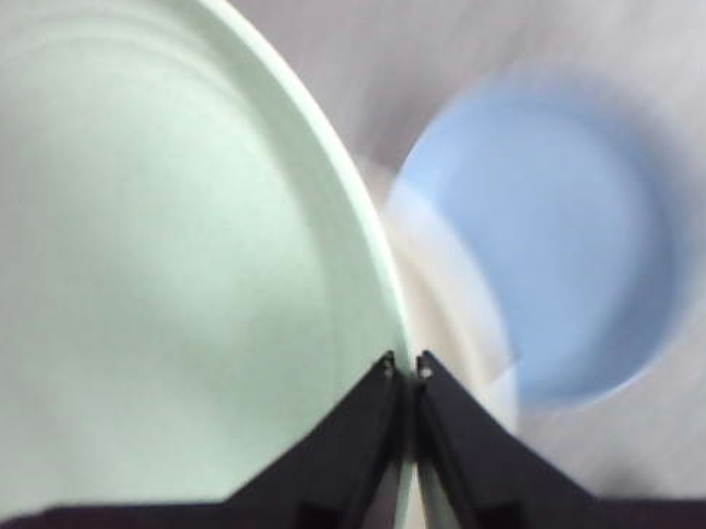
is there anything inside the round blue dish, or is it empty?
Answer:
it's empty
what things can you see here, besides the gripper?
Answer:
green, cream and blue round dishes
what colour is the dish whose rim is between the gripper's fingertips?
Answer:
green
From the camera, how far is the point at [557, 241]? Report lengths in cm.
Answer:
40.7 centimetres.
